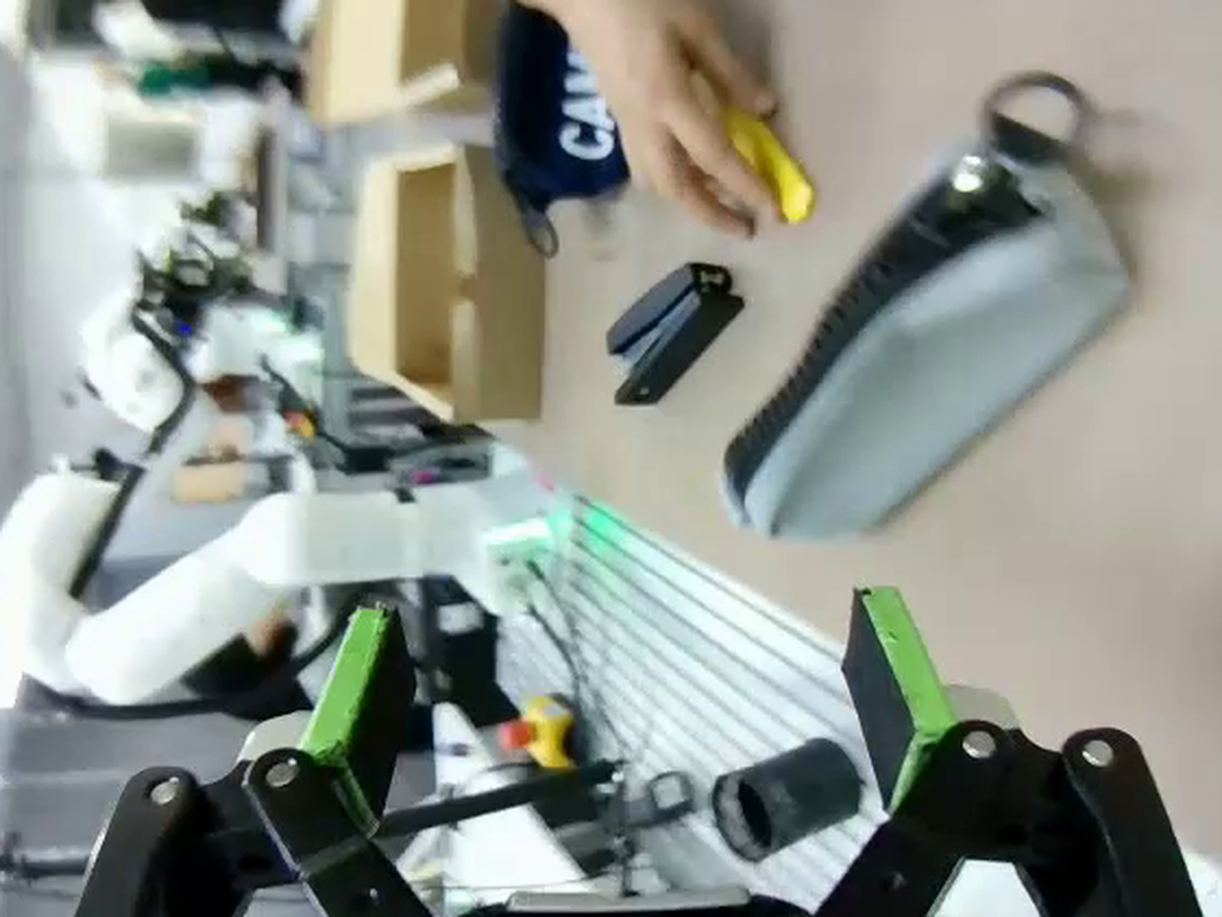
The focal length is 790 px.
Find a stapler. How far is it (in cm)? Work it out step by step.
Position in the image: (689, 308)
Edge pixels: (637, 301), (694, 358)
Size in pixels = √((694 − 637)² + (358 − 301)²) = 81 px
Real size ≈ 5.2 cm
Distance from the camera = focal length × real size ÷ size in pixels = 790 × 5.2 ÷ 81 = 50.7 cm
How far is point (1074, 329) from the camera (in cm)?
25.3
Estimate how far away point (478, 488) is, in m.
1.023
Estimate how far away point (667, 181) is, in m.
0.426
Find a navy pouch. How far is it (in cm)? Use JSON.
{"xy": [558, 149], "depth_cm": 55.0}
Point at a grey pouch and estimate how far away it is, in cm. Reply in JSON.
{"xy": [998, 271], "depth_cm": 22.7}
